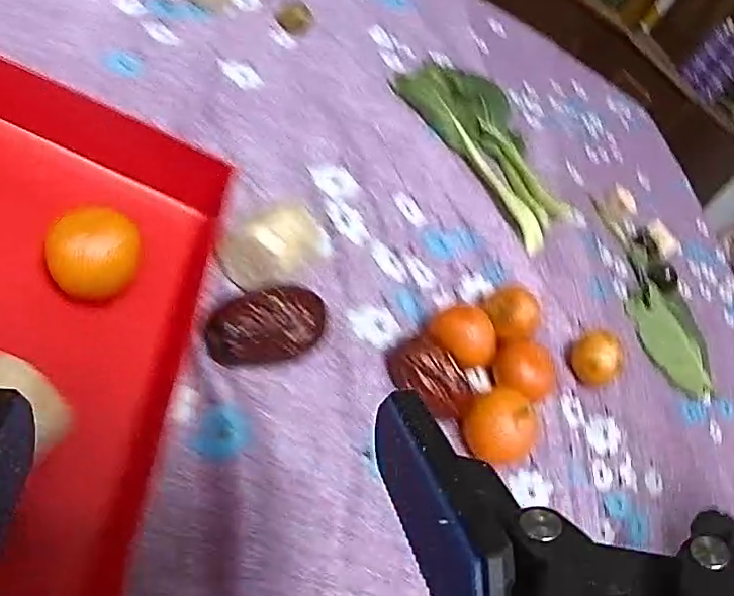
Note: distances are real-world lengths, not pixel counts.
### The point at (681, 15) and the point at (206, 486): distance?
Roughly 1.841 meters

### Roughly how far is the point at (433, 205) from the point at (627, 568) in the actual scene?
Roughly 0.317 meters

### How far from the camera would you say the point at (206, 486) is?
Roughly 0.207 meters

